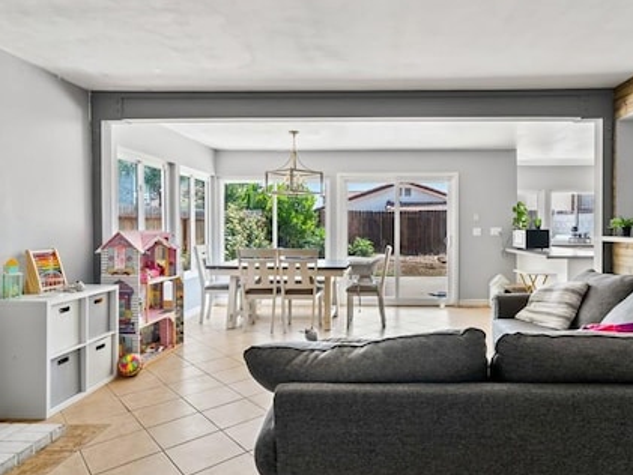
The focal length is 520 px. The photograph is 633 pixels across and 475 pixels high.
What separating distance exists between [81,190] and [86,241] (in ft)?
1.40

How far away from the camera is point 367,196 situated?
24.9 feet

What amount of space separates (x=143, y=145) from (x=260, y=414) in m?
3.47

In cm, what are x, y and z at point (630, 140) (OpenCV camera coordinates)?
(261, -81, 406)

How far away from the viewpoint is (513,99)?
4.19 meters

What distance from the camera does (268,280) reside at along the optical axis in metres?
5.65

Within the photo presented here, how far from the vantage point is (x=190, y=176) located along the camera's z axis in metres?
7.15

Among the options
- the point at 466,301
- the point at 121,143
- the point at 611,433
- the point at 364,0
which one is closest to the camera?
the point at 611,433

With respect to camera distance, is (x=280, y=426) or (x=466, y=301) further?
(x=466, y=301)

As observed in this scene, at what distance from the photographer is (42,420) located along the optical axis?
11.1ft

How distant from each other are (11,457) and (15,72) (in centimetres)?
241

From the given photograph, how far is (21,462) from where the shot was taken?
2786mm

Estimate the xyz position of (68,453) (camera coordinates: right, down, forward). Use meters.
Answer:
(-1.27, 1.12, 2.87)

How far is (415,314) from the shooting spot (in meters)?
6.61

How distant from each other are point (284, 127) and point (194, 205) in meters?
2.13

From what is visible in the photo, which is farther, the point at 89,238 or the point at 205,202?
the point at 205,202

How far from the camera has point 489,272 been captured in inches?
286

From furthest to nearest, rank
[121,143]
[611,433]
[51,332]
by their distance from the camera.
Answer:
[121,143] > [51,332] > [611,433]

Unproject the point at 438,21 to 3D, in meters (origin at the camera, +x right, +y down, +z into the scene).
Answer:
(0.67, -1.18, 2.79)

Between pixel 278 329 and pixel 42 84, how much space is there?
3.16 meters

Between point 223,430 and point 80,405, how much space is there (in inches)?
45.0

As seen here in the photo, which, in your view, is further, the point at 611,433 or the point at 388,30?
the point at 388,30

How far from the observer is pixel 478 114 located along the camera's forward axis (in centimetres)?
423
